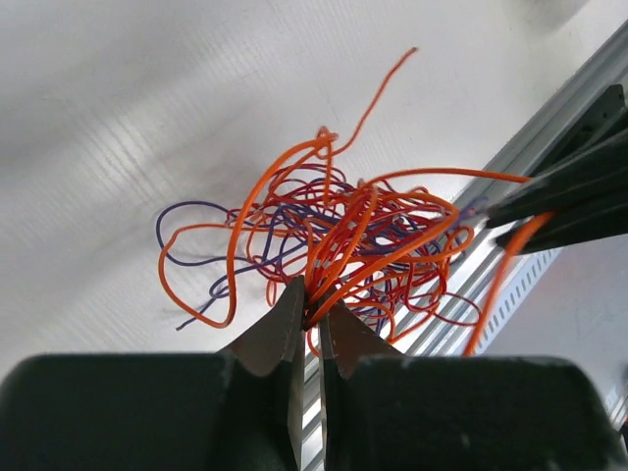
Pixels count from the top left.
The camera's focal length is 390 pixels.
Of the surface at (x=172, y=228) and the surface at (x=427, y=97), the one nearer the lens is the surface at (x=172, y=228).
The range from the camera to the surface at (x=317, y=167) is 246 millimeters.
The camera is separated from the surface at (x=137, y=108) by 194 millimeters.
The scene depth at the surface at (x=173, y=89) is 202 millimeters.
distance from the surface at (x=317, y=167) to the surface at (x=427, y=97) is roughly 119 millimeters
Of the surface at (x=38, y=128) and the surface at (x=193, y=340), the one in front from the camera's view is the surface at (x=38, y=128).
